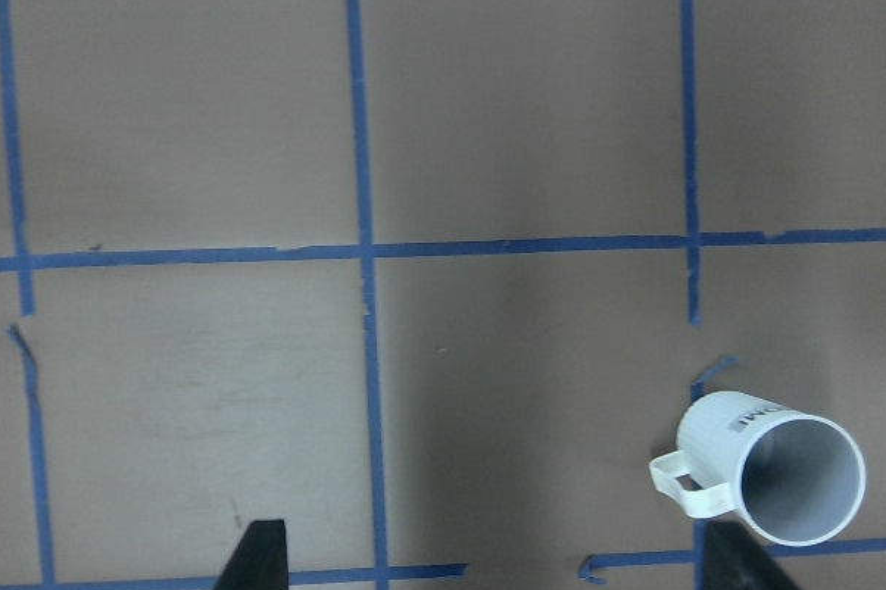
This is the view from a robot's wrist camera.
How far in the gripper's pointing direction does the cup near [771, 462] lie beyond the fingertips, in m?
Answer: approximately 0.347 m
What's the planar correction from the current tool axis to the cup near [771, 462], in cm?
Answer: right 23.8 cm, down 11.1 cm
